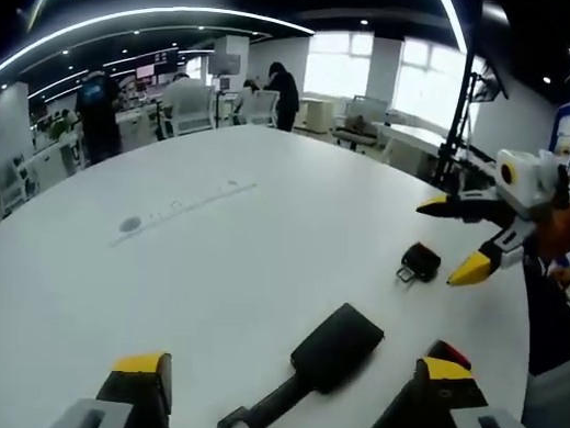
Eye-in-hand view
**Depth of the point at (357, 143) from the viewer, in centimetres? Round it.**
It's about 259 cm away.

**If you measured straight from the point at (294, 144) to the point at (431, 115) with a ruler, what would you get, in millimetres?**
Best guess: 4173 mm.

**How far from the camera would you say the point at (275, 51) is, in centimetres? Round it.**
517 cm, roughly.

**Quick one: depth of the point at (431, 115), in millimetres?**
Roughly 3489 mm from the viewpoint.

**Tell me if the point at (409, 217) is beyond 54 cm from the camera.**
no

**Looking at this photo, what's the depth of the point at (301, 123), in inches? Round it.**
Close to 158 in.

